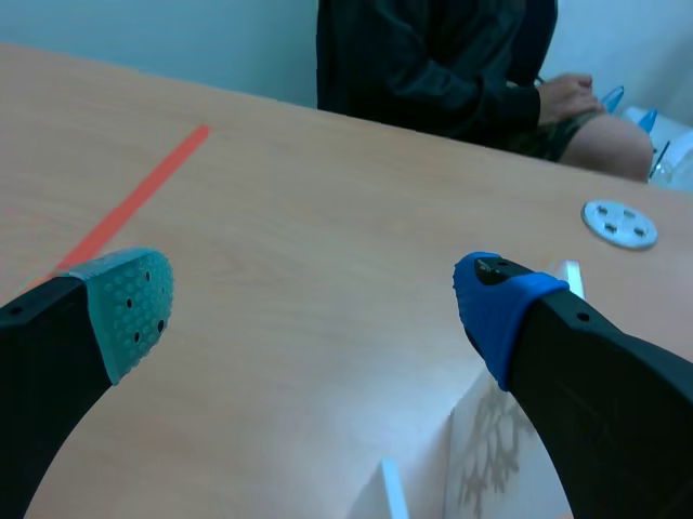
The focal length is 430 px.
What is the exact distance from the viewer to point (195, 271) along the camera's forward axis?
13.76 inches

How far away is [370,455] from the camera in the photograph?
27.1 centimetres

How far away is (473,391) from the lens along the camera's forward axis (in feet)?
0.862

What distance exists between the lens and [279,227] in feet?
1.312

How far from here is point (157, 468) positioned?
247 millimetres

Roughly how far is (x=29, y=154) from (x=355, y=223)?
336 mm

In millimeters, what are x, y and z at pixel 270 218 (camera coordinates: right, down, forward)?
(-80, -37, 405)

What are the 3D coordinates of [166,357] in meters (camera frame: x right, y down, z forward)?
(-0.131, 0.070, 0.295)

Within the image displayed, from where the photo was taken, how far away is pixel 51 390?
8.3cm

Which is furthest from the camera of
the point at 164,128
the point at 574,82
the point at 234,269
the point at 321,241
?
the point at 574,82

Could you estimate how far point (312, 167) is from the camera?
0.473 meters

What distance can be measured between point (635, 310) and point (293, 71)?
0.949 meters

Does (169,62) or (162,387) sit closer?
(162,387)

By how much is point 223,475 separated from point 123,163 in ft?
1.080

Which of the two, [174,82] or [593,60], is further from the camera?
[593,60]

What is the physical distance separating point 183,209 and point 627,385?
0.394 m

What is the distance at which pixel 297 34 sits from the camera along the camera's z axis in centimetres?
100.2

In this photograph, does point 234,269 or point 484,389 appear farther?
point 234,269

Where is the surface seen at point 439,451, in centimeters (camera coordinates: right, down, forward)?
(5.7, 12.9, 27.9)

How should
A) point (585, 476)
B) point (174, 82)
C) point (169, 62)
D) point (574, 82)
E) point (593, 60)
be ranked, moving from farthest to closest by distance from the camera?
point (593, 60) → point (169, 62) → point (574, 82) → point (174, 82) → point (585, 476)

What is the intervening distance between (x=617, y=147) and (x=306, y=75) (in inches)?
28.76

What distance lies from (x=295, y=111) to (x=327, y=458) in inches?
17.02

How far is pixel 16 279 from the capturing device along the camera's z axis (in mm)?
319
